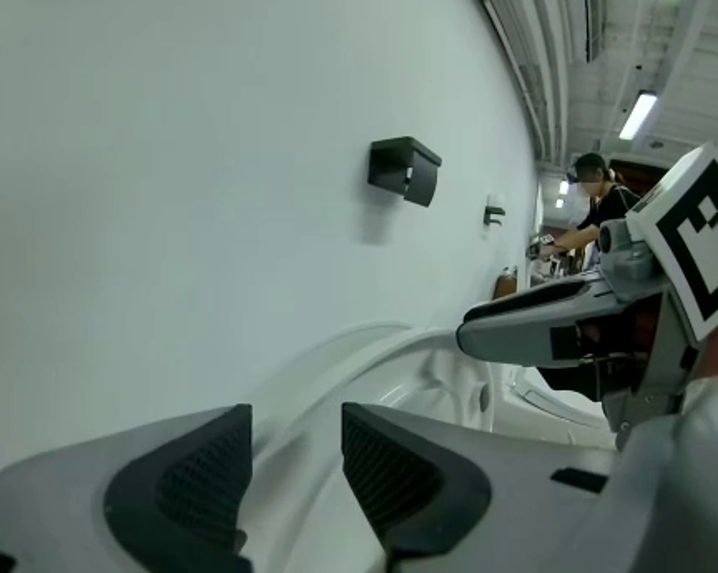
What depth does the camera see the spot at (404,170) at (mm)? Answer: 523 millimeters
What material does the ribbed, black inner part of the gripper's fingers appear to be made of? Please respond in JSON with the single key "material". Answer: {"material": "rubber"}
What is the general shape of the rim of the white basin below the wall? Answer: Smoothly curved
Between the surface at (178,359) and the spot at (404,170), how far is it (mm)? Answer: 566 millimeters
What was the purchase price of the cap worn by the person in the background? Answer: The photo cannot show that.
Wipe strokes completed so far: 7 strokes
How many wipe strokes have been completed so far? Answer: 7 strokes
Camera distance of the surface at (376,313) (mm)? Answer: 724 millimeters
